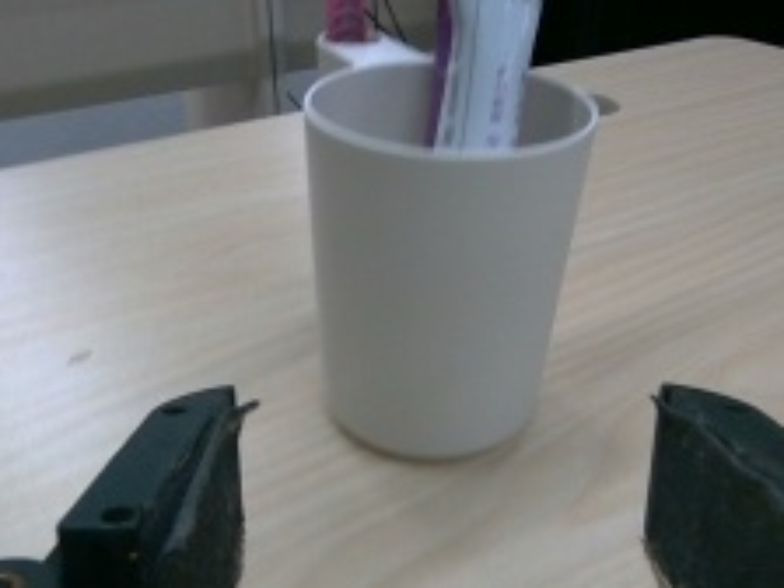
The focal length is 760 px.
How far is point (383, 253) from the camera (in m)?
0.19
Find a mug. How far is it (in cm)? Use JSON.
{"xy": [449, 257], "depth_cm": 18.2}
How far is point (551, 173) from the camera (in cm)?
17.3
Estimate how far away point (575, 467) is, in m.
0.22
